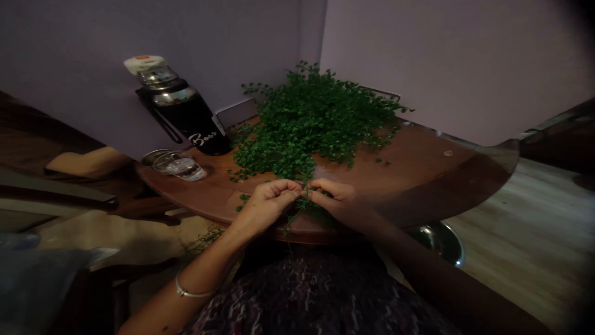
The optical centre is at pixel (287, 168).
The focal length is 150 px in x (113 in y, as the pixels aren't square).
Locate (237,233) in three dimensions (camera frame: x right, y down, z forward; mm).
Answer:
(-59, 102, 172)

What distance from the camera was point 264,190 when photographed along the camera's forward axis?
0.650 ft

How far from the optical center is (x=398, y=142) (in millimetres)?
392

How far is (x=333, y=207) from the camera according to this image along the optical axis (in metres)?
0.193

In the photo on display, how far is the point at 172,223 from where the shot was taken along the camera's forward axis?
3.426 feet

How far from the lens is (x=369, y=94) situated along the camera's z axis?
1.360 feet

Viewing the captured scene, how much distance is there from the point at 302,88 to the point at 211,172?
0.375 m

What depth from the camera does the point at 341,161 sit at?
36.4 centimetres

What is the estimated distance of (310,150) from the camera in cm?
37.0

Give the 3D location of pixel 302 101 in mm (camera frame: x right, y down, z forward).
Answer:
(36, -206, 342)

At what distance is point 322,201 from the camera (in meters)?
0.203

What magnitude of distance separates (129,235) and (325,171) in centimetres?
150.1

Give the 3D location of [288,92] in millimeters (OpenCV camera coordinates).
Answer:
(4, -269, 388)

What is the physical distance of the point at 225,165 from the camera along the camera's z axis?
1.245 ft

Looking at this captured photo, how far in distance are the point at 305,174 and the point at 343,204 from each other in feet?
0.406

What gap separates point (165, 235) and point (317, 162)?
131.8 cm

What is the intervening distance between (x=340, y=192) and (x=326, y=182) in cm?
2.5
